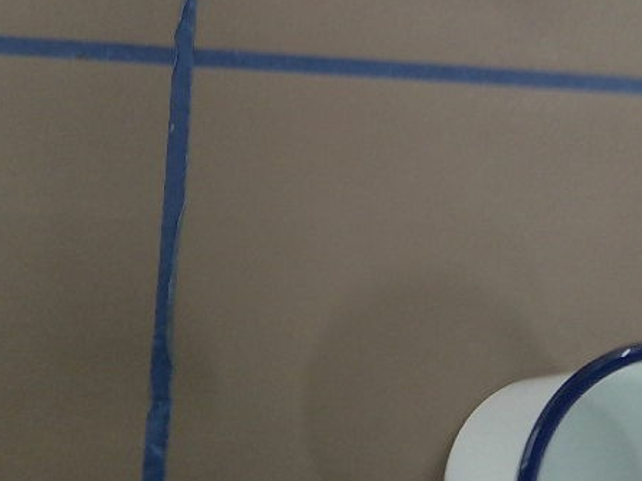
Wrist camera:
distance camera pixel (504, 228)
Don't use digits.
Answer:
thirty-three centimetres
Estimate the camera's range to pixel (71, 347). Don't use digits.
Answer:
twenty-nine centimetres
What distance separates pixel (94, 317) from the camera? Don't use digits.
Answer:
thirty centimetres
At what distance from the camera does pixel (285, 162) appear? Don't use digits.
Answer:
thirty-two centimetres
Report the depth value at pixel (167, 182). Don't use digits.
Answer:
thirty-two centimetres
